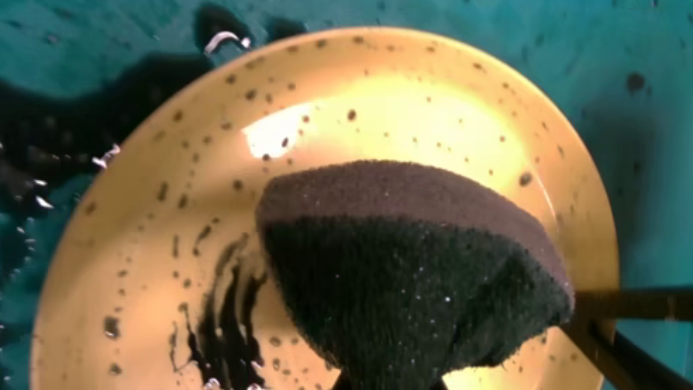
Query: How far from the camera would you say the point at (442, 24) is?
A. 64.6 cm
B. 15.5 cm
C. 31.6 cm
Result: B. 15.5 cm
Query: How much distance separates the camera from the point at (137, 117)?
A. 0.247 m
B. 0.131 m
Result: B. 0.131 m
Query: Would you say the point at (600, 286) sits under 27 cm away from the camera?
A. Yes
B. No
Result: A. Yes
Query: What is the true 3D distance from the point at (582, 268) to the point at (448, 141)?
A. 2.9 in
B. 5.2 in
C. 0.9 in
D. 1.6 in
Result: A. 2.9 in
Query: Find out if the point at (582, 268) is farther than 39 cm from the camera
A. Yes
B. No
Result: B. No
